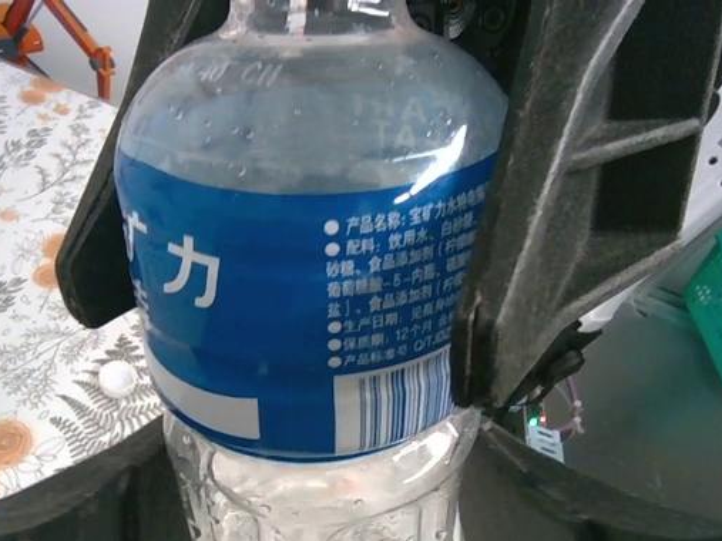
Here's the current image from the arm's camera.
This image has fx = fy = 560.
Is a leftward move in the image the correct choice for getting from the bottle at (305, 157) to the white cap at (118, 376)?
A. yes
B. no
A.
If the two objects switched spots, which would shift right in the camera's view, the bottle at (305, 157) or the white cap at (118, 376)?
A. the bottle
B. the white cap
B.
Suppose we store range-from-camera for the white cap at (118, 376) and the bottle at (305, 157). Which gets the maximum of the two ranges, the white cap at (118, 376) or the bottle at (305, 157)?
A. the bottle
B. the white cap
B.
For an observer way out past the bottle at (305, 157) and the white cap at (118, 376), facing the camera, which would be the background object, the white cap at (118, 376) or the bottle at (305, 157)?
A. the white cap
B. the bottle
B.
